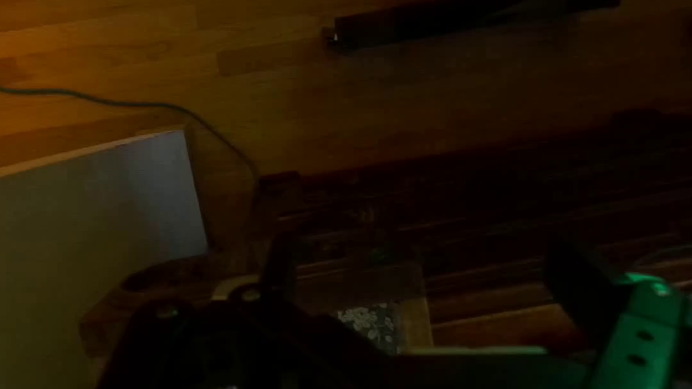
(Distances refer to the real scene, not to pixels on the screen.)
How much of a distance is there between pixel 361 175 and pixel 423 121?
0.266 meters

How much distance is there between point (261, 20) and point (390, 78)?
333mm

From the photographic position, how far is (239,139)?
1127mm

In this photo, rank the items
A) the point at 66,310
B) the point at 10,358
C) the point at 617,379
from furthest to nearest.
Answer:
the point at 66,310 > the point at 10,358 > the point at 617,379

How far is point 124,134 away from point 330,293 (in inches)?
40.42

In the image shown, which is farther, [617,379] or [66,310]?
[66,310]

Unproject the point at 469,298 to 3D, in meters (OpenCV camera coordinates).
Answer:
(0.091, 0.077, 0.350)

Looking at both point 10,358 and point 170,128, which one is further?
point 170,128

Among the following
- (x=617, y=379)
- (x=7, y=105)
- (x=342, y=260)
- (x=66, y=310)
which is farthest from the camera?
(x=7, y=105)

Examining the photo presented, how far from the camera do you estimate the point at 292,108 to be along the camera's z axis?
112.3 centimetres

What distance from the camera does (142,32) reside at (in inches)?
41.67

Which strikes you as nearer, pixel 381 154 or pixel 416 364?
pixel 416 364

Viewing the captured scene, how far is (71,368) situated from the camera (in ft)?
1.772

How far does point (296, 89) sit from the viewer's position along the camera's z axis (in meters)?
1.114

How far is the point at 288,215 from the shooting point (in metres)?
0.772

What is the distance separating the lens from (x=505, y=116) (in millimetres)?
1175

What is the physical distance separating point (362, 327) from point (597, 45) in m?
1.177

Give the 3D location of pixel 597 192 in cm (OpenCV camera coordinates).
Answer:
(31.8, -0.3, 60.2)

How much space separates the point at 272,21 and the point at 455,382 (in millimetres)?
1098

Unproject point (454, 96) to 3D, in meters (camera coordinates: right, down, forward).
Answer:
(0.266, -0.242, 1.153)

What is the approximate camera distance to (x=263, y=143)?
1.135 m

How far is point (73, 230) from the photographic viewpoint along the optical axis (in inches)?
22.64

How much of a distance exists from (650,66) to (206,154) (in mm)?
1117
